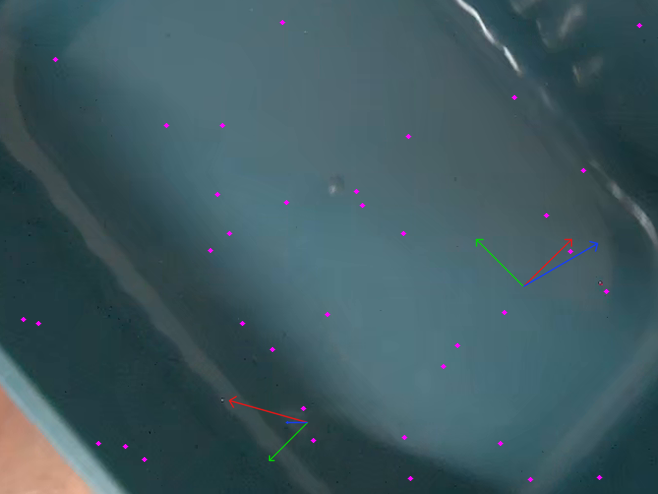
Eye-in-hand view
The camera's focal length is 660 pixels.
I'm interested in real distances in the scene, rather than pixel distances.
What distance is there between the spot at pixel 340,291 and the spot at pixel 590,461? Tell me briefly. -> Estimated: 0.094 metres.
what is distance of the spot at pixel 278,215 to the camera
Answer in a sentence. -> The depth is 0.209 metres.
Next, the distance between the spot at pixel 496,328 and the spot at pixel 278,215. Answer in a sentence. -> The distance is about 0.077 metres.
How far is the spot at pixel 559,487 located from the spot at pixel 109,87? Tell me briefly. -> Approximately 0.183 metres.
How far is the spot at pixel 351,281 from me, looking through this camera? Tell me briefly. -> Around 0.210 metres.
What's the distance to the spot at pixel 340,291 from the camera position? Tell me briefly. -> Around 0.211 metres.
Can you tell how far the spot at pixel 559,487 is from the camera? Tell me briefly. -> 0.214 metres.
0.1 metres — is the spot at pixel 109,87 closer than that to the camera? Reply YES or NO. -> NO
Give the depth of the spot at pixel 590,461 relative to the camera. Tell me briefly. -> About 0.213 metres.
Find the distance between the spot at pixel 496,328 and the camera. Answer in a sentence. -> I'd estimate 0.212 metres.
